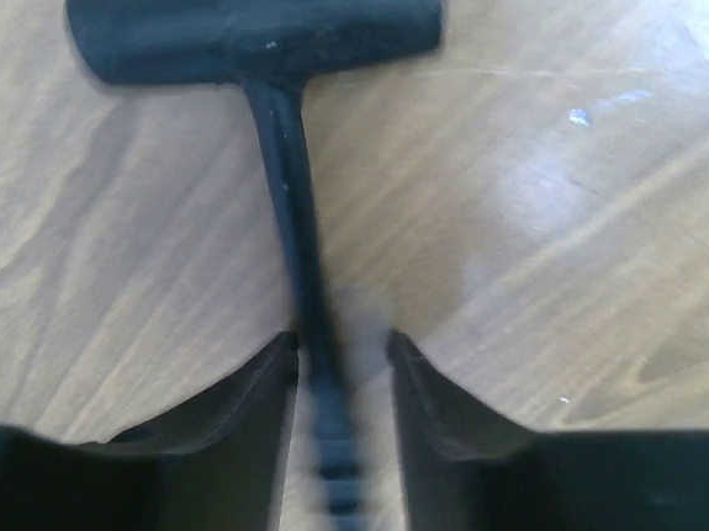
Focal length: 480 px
I'd like the distance from the camera to the point at column 237, row 150.
=> 12.6 cm.
Which one is more distant from the lens: the point at column 328, row 479 or the point at column 407, row 110?
=> The point at column 328, row 479.
Range to the point at column 151, row 231?
=> 13.8 cm.
